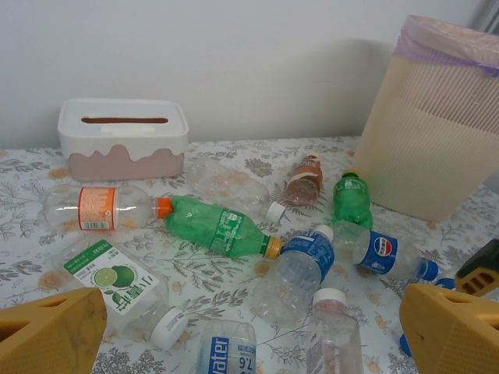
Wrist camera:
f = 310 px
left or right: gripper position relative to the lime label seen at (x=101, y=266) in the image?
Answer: Right
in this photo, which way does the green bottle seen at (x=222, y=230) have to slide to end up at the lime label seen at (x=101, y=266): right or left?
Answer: Left
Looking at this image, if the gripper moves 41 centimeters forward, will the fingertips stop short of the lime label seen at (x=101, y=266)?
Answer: No
